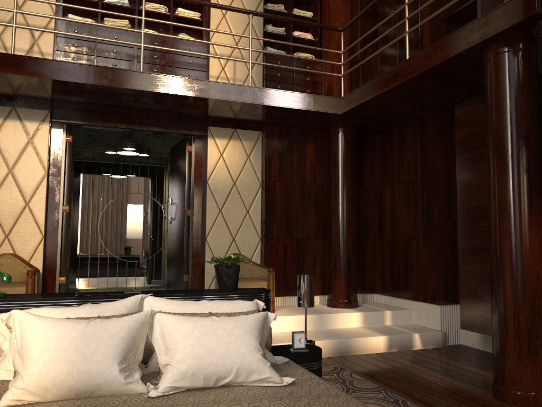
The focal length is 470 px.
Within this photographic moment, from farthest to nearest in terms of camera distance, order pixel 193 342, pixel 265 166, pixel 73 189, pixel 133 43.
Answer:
pixel 73 189, pixel 265 166, pixel 133 43, pixel 193 342

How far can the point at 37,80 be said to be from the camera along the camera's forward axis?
3739mm

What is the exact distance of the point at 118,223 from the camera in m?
6.33

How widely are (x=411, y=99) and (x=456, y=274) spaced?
67.2 inches

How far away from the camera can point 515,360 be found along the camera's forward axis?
277 cm

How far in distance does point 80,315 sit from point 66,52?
3.34 m

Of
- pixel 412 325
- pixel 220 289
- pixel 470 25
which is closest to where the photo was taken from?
pixel 220 289

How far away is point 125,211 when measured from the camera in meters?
6.38

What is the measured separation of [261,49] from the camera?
17.0 feet

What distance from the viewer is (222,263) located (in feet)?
8.79

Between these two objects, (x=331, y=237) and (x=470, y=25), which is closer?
(x=470, y=25)

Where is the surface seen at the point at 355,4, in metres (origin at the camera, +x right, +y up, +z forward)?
(1.00, 2.36, 5.58)

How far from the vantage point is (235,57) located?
5.06 m

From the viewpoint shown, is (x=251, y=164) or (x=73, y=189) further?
(x=73, y=189)

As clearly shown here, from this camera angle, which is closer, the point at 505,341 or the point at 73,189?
the point at 505,341

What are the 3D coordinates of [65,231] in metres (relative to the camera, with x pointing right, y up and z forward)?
(-1.97, -0.27, 4.49)

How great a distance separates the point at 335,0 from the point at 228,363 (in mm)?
5008

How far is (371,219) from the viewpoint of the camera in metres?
5.40

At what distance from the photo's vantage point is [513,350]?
278 centimetres

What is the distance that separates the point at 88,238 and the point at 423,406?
483 cm

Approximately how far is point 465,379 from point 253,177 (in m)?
2.79

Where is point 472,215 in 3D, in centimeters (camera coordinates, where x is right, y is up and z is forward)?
(155, -10, 361)

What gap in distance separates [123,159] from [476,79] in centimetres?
458
